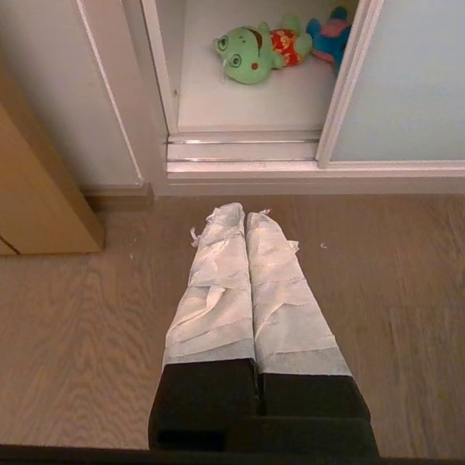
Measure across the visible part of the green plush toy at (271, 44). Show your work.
Physical span ≈ 16.7 cm
Opposite edges: (224, 65), (301, 32)
Apparent span = sqrt((301 - 224)^2 + (65 - 32)^2) = 84 px
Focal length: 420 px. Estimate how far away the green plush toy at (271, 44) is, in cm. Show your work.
Depth = focal length * physical span / apparent span = 420 * 16.7 / 84 = 83.5 cm
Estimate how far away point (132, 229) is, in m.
0.822
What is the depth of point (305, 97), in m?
0.833
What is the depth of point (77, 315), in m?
0.756
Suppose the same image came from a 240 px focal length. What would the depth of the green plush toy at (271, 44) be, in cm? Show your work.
Depth = focal length * physical span / apparent span = 240 * 16.7 / 84 = 47.7 cm
